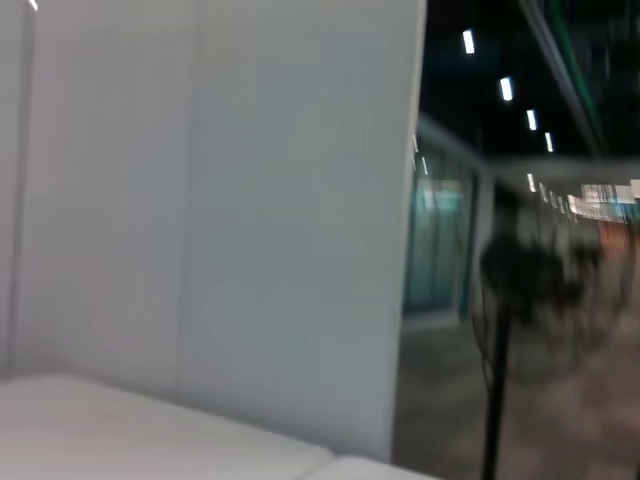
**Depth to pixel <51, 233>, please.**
115.0 centimeters.

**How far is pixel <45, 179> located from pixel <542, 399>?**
364.7 centimeters.

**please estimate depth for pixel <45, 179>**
115.6 centimeters.

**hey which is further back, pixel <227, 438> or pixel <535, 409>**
Pixel <535, 409>.

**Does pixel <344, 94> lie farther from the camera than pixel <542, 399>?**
No.

